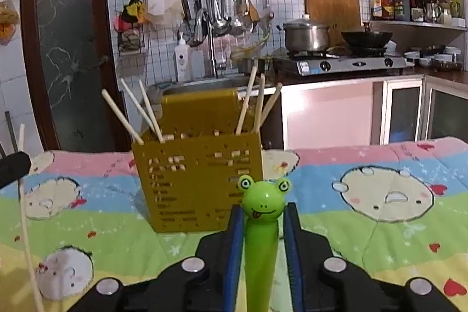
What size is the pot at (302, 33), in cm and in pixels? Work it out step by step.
Actual size ≈ 22.8 cm
Edges: (284, 32), (328, 32)
Apparent size = 328 − 284 = 44 px
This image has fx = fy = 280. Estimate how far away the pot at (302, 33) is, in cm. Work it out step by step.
Distance = focal length × actual size ÷ apparent size = 280 × 22.8 ÷ 44 = 145.1 cm
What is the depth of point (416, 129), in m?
1.561
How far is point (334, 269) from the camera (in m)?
0.076
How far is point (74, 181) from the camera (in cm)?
47.0
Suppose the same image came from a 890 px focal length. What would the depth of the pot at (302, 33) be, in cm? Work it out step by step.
Distance = focal length × actual size ÷ apparent size = 890 × 22.8 ÷ 44 = 461.2 cm
